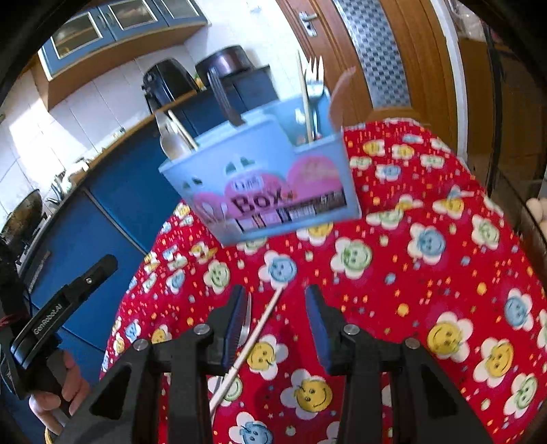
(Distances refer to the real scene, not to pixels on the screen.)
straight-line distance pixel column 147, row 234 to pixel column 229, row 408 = 629 millimeters.
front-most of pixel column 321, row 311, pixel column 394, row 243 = Pixel column 321, row 311.
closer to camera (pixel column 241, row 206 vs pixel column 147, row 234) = Pixel column 241, row 206.
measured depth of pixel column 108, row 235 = 490 millimeters.
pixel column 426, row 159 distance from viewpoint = 228 millimeters.
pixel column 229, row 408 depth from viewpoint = 131 millimeters.
